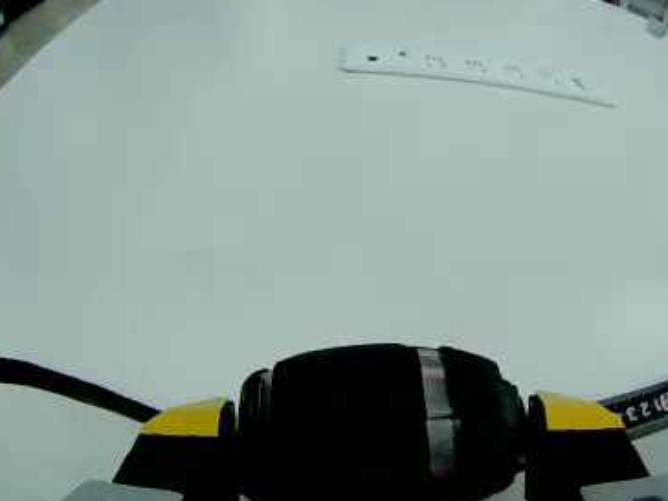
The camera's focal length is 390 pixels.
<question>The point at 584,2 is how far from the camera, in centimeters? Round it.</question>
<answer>61 cm</answer>
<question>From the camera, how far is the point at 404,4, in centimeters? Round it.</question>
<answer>44 cm</answer>
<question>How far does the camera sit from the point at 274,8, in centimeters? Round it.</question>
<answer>42 cm</answer>
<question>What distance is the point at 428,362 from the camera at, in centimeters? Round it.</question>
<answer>8 cm</answer>
